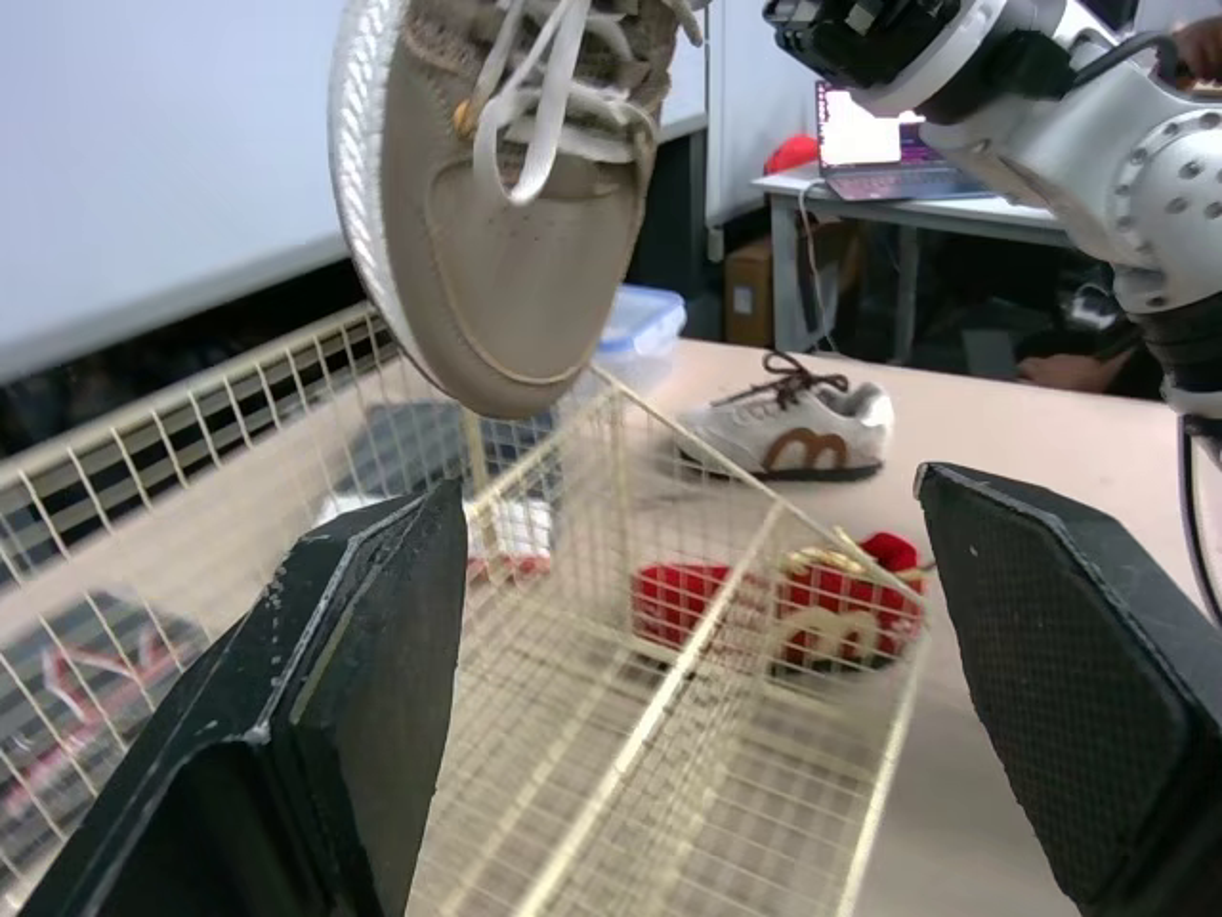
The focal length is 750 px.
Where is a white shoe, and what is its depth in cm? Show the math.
Pixel: (804, 425)
Opposite edges: (725, 399), (885, 455)
Size in pixels = √((885 − 725)² + (455 − 399)²) = 170 px
True size ≈ 12.2 cm
Distance = focal length × true size ÷ size in pixels = 750 × 12.2 ÷ 170 = 53.8 cm
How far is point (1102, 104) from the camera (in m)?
0.239
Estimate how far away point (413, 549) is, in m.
0.080
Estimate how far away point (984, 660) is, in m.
0.085
